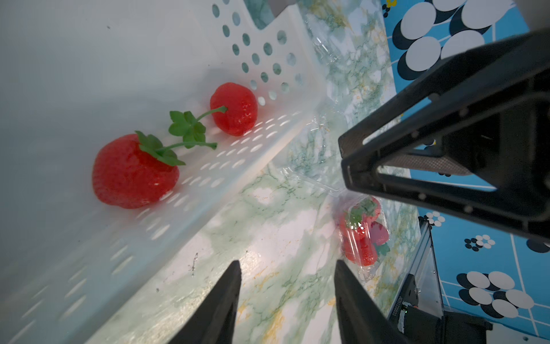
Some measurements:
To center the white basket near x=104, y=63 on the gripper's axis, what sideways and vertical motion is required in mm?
I'd say 113 millimetres to the left and 85 millimetres up.

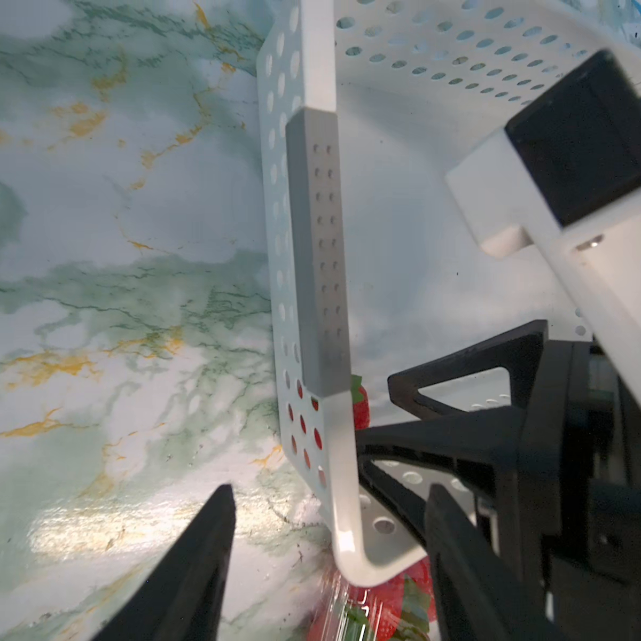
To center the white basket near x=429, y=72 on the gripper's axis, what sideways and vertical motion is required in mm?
I'd say 63 millimetres to the right and 106 millimetres up.

